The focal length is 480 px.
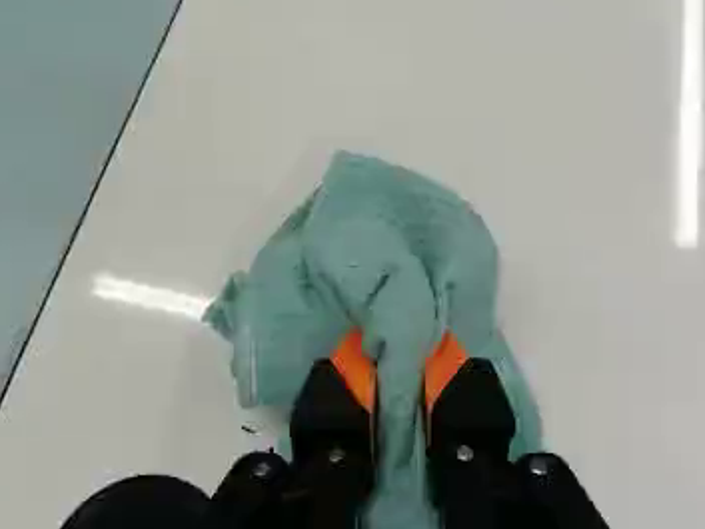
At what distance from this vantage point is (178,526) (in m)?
0.232

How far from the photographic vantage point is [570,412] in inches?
9.31

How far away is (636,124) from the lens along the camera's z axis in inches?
11.61

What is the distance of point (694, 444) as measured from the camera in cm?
22.6

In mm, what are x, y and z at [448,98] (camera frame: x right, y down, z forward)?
(63, -109, 311)

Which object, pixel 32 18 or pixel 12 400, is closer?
pixel 12 400

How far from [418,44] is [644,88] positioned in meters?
0.156

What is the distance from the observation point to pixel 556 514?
106 millimetres

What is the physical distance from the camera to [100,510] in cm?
23.7

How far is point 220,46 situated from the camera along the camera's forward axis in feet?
1.107

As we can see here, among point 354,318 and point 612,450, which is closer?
point 354,318

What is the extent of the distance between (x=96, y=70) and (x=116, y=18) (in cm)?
18.1

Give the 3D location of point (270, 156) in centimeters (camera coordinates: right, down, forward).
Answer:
(-5.1, -6.7, 30.3)

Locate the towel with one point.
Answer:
(374, 246)

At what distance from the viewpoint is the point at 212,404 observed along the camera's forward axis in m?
0.252

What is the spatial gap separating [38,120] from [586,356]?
56.78 inches

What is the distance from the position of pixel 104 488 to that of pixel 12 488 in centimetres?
4.6

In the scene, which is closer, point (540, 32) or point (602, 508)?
point (602, 508)
